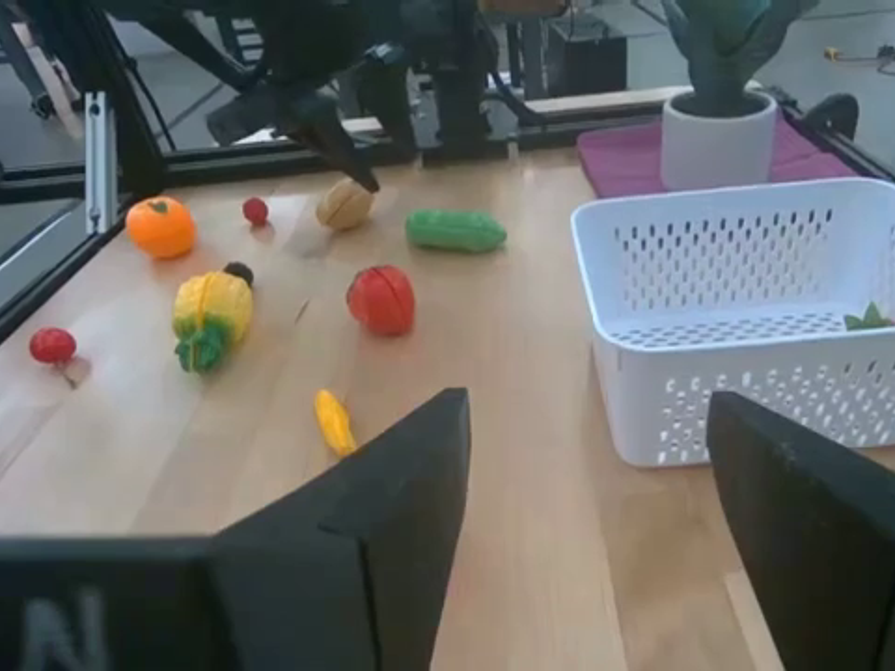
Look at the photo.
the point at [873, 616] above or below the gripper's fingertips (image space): below
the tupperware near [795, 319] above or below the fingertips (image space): above
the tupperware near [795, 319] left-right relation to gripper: right
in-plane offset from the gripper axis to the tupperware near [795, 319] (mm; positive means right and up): [162, -76]
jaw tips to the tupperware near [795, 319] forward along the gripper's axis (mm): 279
